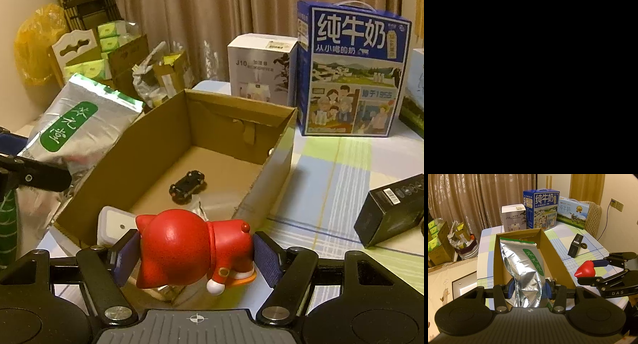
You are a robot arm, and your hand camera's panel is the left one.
Question: Estimate the distance from the camera to the white humidifier box at (258,68). In millimetres, please. Number only.
Answer: 513

Question: Estimate the extra distance from the camera to pixel (213,107) compared with pixel (410,244). In millimetres, please. Number only.
Answer: 143

Question: If I'm looking through this camera, how far away is the open cardboard box at (272,157), in millimetres? Number only.
Answer: 316

Question: Looking at this photo, what's the depth of pixel (211,5), in millimetres? Number only.
Answer: 1406

Question: Estimate depth: pixel (406,120). In millimetres, please. Number only.
Answer: 562

Question: Find the depth of pixel (251,141). In millimetres, please. Number only.
Answer: 468

Question: Are the camera and pixel (257,265) less than 300mm apart? Yes or no?
Answer: yes

Question: Estimate, in the real 3D scene, the distance from pixel (211,5) to the open cardboard box at (272,157). In millimetres, please. Number only.
Answer: 1475

